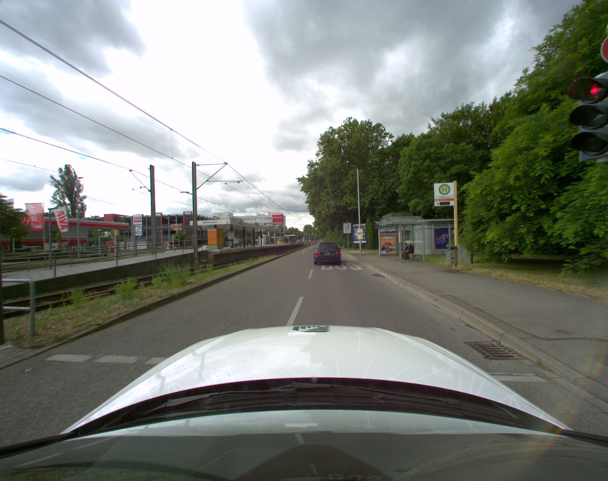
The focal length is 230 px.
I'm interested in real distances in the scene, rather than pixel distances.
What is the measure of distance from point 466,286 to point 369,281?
308cm

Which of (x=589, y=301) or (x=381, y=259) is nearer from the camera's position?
(x=589, y=301)

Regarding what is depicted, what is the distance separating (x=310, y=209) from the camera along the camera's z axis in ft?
133

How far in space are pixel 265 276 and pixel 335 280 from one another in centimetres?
313

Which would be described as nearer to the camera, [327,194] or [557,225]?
[557,225]

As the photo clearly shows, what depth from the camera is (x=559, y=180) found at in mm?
7086

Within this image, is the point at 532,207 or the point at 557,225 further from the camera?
the point at 532,207

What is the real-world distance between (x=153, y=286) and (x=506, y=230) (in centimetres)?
1202

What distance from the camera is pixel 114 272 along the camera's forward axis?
34.8 ft

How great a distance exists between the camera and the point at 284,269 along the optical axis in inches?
490

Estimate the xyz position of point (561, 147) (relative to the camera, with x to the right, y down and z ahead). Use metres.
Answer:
(3.04, -1.09, 2.73)

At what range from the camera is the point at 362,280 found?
8.97 metres

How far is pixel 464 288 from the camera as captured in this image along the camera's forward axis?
613 centimetres

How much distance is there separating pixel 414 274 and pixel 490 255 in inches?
289

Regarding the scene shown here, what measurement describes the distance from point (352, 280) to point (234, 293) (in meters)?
4.43

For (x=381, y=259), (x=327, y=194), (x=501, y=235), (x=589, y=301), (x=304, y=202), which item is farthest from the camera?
(x=304, y=202)

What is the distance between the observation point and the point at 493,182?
7683 mm

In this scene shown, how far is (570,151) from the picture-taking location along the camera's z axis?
2741mm

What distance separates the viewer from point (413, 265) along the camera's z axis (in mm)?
11335

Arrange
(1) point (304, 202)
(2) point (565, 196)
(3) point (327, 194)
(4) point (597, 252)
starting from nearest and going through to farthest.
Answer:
(4) point (597, 252)
(2) point (565, 196)
(3) point (327, 194)
(1) point (304, 202)

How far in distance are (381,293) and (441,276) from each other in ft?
9.34

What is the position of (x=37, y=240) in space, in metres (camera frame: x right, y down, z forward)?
(-49.08, 0.24, 41.19)

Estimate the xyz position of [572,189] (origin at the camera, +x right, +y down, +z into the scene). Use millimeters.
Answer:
(6808, -1270, 5862)
